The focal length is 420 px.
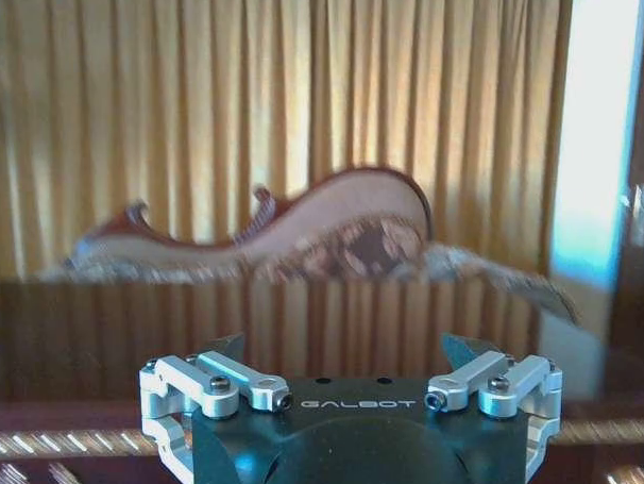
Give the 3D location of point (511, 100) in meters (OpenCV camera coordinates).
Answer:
(1.157, -0.863, 2.521)

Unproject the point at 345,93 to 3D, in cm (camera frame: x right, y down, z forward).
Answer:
(14.1, -87.3, 243.9)

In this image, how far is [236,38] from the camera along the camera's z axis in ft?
7.650

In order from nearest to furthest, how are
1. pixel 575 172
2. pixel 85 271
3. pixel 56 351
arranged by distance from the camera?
pixel 56 351, pixel 85 271, pixel 575 172

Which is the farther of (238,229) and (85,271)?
(238,229)

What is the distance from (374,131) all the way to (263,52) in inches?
30.65

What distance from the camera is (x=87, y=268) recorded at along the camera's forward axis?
65.12 inches

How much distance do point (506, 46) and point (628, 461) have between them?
2639 mm

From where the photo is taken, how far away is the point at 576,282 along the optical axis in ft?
6.529

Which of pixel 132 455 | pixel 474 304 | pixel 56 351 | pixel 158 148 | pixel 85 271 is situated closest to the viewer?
pixel 132 455

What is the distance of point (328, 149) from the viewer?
2478 millimetres

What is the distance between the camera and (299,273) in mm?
1682

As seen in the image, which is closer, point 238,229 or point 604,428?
point 604,428

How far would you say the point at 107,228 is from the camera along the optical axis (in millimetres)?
1881

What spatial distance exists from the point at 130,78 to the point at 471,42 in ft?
6.499

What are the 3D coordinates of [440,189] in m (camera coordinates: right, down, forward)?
(0.727, -0.321, 2.550)

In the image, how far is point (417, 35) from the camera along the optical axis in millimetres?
2431

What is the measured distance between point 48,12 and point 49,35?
118 millimetres

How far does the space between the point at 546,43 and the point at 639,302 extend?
1.642m

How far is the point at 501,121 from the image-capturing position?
252.3 centimetres

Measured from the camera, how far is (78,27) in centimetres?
226.8

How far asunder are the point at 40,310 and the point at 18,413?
11.23 inches

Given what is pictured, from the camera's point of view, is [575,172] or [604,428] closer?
[604,428]
